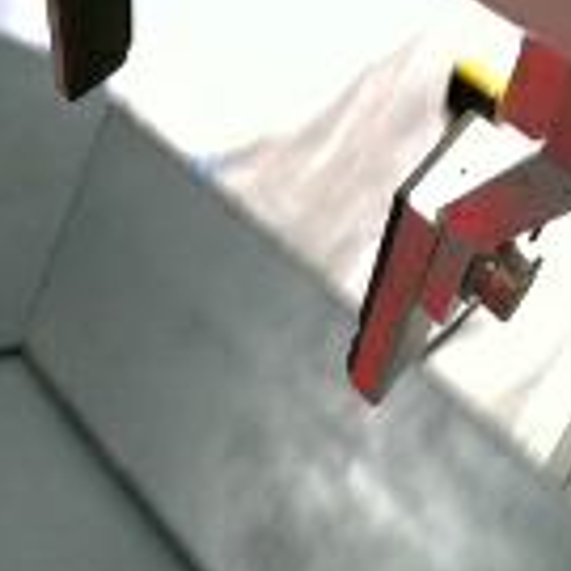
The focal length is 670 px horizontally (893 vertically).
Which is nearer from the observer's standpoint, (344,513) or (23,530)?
(23,530)

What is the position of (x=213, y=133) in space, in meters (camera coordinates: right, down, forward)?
(-0.075, -0.116, 0.681)

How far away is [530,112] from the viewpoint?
10.7 centimetres

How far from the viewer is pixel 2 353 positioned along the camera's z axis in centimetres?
50.9

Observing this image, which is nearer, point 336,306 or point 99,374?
point 99,374

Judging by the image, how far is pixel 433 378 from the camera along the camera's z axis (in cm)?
52.0

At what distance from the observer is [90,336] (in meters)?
0.523

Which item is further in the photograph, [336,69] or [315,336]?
[336,69]

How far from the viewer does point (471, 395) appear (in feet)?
1.976

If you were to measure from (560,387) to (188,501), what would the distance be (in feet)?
1.039

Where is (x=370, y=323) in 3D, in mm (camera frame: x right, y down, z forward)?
(16, 6, 132)

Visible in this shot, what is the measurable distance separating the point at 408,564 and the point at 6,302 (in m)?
0.336

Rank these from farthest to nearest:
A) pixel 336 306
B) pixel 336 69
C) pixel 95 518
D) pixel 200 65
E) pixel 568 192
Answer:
pixel 200 65 → pixel 336 69 → pixel 336 306 → pixel 95 518 → pixel 568 192

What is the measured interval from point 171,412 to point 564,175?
0.419 meters

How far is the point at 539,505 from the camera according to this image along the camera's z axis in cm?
47.6

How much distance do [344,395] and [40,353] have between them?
0.793ft

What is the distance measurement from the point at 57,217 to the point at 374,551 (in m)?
0.337

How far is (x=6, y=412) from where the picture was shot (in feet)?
1.508

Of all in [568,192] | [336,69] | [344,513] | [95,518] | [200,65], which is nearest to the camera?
[568,192]

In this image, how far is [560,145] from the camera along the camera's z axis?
0.102 metres

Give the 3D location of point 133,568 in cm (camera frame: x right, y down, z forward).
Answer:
(-9.9, 13.9, 41.7)

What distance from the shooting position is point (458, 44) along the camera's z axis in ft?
1.956

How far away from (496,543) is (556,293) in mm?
187
